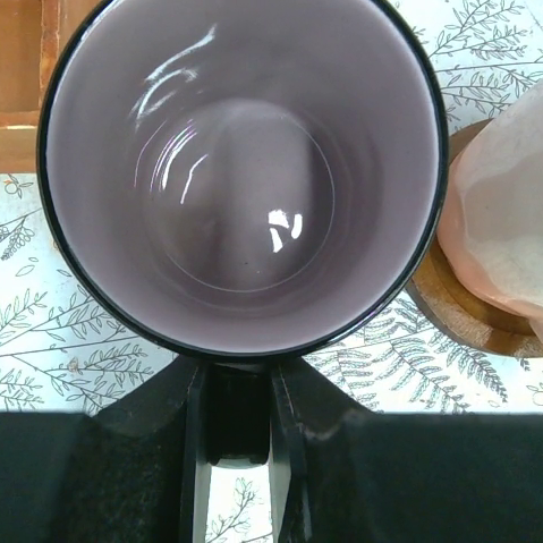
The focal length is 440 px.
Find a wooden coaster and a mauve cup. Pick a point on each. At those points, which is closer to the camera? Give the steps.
Wooden coaster: pixel (471, 321), depth ~ 18.9 cm
Mauve cup: pixel (242, 152), depth ~ 13.7 cm
Comparison: 13.7 < 18.9
Answer: mauve cup
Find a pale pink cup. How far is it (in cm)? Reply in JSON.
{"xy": [524, 230], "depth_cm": 13.0}
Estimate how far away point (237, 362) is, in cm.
9.7
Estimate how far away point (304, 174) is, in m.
0.14
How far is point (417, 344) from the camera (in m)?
0.20
